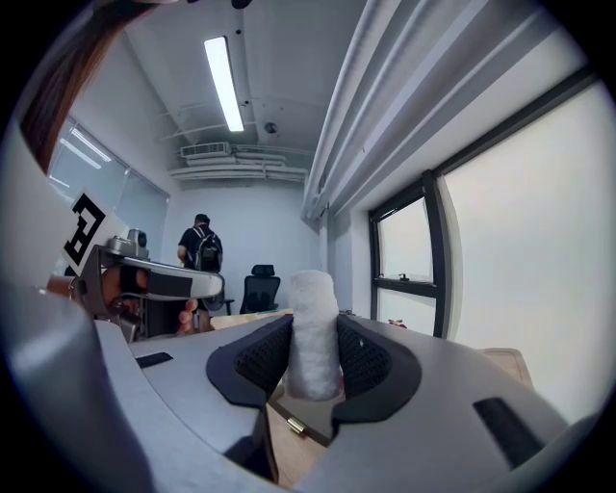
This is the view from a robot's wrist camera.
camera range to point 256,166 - 2.31 m
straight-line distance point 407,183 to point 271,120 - 2.27 m
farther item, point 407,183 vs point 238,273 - point 238,273
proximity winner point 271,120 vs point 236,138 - point 271,120
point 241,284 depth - 2.52 m
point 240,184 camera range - 2.81 m
